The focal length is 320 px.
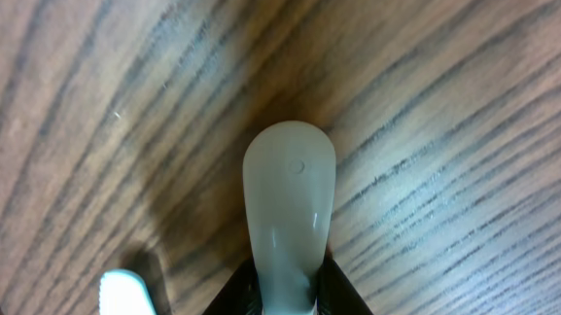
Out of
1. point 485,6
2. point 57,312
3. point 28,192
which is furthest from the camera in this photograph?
point 57,312

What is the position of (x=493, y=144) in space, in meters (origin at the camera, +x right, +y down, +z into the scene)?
(0.052, -0.003, 0.076)

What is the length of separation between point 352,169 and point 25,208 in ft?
0.291

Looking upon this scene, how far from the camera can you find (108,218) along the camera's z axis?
0.286ft

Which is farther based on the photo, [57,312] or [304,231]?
[57,312]

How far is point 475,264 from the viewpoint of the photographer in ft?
0.306

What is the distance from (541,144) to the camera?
0.076 meters

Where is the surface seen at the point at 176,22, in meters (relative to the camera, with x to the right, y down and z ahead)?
(-0.021, -0.028, 0.065)

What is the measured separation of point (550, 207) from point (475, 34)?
0.055 meters

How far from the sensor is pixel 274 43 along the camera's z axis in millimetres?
67

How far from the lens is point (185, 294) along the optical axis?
0.327ft

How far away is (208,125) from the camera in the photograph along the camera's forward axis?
0.246 feet

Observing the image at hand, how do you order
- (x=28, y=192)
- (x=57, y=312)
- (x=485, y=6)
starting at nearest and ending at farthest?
(x=485, y=6) < (x=28, y=192) < (x=57, y=312)

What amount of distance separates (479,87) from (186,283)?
0.096 meters

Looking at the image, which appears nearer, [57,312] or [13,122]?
[13,122]

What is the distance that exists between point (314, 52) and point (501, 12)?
0.039m

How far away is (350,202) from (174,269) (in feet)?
0.185

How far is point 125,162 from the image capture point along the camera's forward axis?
8.0cm

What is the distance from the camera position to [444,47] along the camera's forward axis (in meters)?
0.067

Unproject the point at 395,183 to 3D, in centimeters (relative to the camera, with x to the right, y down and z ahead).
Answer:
(3.0, 0.7, 8.1)

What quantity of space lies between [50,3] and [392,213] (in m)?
0.092

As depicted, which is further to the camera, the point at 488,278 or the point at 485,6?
the point at 488,278

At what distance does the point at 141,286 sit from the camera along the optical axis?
0.089 meters
